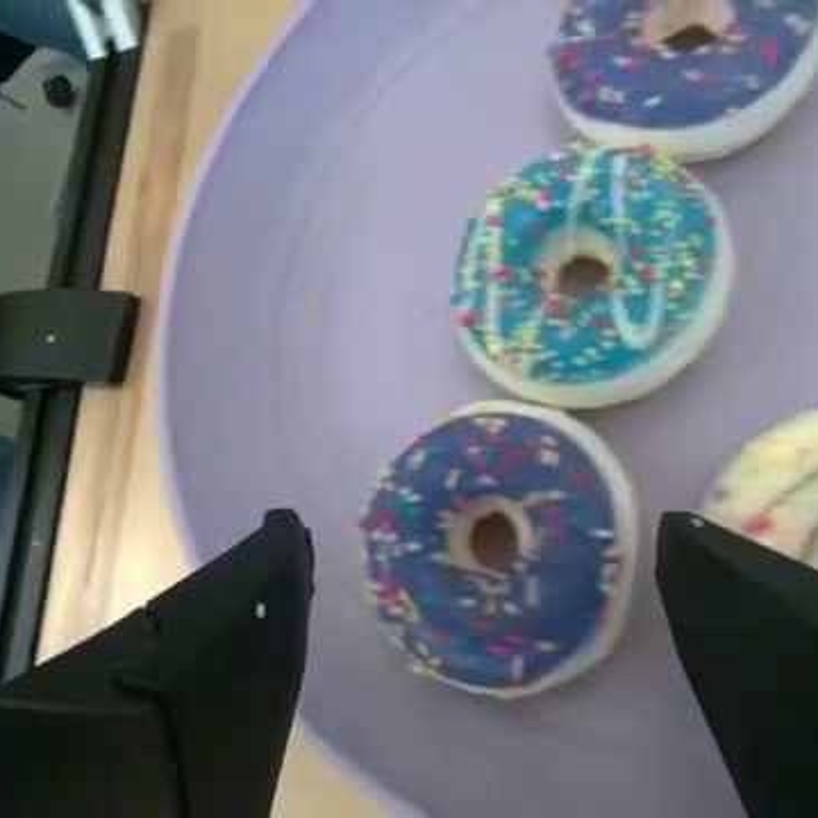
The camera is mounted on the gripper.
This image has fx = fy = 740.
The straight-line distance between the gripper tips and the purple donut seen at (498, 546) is 0.01 metres.
